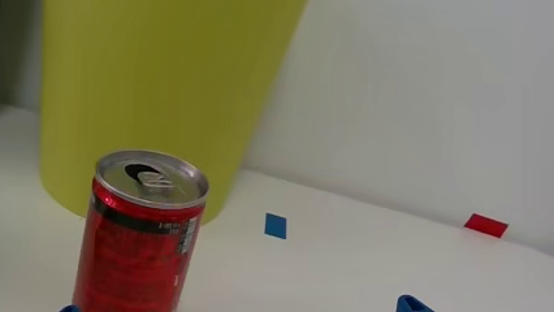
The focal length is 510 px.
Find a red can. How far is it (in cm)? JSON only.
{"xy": [135, 264], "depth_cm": 22.3}
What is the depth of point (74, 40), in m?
0.33
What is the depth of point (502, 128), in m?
0.51
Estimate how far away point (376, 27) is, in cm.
47.3
